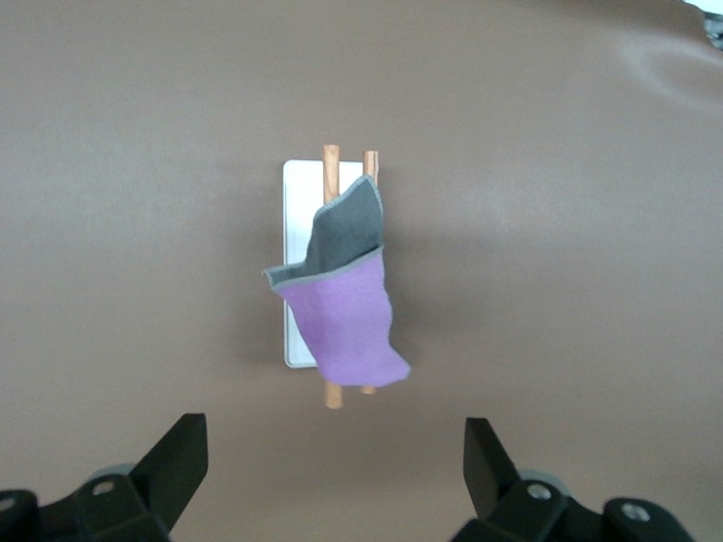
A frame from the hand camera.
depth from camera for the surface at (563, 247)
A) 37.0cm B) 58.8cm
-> B)
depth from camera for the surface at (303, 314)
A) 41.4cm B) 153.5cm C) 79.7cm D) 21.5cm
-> A)
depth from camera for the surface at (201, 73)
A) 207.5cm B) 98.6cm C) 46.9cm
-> C)
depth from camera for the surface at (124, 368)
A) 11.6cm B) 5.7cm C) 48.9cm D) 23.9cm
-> C)
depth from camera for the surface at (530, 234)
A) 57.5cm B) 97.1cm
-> A)
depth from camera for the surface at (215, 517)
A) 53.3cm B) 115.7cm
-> A)
